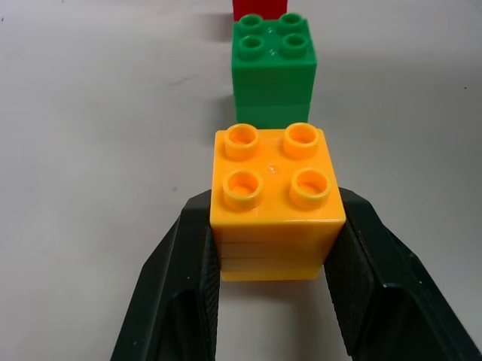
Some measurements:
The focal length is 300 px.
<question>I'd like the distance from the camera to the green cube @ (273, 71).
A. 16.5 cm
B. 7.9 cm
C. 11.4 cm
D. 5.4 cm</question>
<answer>C.</answer>
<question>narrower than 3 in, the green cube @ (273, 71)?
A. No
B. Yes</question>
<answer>B.</answer>
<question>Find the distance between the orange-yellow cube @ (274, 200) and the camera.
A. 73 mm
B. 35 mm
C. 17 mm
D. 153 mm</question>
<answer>A.</answer>
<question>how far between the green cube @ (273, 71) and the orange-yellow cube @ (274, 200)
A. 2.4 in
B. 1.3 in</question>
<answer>A.</answer>
